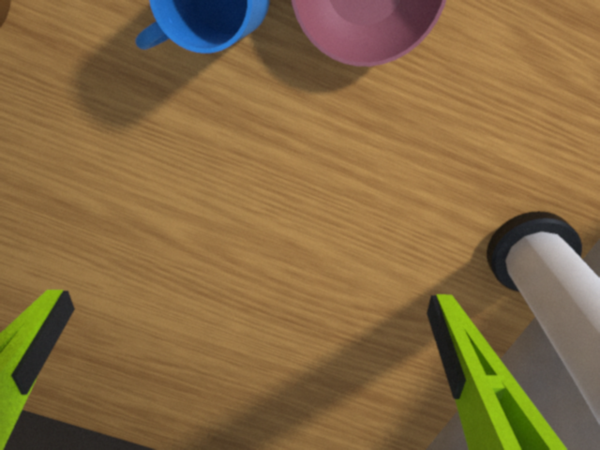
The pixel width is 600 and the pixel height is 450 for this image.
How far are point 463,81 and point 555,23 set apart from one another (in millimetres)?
84

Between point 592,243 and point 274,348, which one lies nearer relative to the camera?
point 592,243

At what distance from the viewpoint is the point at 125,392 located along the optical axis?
2.044ft

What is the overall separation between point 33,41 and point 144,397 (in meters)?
0.452

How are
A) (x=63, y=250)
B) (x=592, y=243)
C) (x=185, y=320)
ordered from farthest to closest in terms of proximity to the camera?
(x=185, y=320), (x=63, y=250), (x=592, y=243)

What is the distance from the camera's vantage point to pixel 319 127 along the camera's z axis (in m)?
0.444

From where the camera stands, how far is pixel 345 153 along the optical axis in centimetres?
45.5

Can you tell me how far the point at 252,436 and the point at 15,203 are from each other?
1.409 feet

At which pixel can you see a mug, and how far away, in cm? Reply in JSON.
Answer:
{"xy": [202, 22], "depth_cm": 39.2}

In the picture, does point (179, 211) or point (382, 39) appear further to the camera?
point (179, 211)

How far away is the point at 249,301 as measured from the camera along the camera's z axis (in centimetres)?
54.3

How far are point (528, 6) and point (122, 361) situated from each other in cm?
59.3

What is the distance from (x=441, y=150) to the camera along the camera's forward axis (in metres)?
0.449

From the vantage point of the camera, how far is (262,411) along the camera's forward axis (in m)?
0.627

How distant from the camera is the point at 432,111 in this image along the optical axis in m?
0.432

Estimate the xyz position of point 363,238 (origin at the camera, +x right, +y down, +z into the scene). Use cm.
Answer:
(6.8, 1.5, 49.8)

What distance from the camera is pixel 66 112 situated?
1.475 feet

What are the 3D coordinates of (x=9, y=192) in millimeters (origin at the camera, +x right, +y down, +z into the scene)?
(-309, -34, 492)
